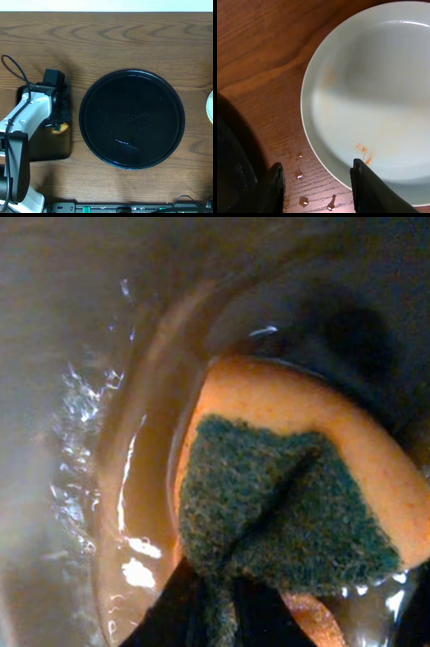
Is the plates at pixel (403, 88) within a radius of 11 cm around the gripper fingertips? Return a boolean.
false
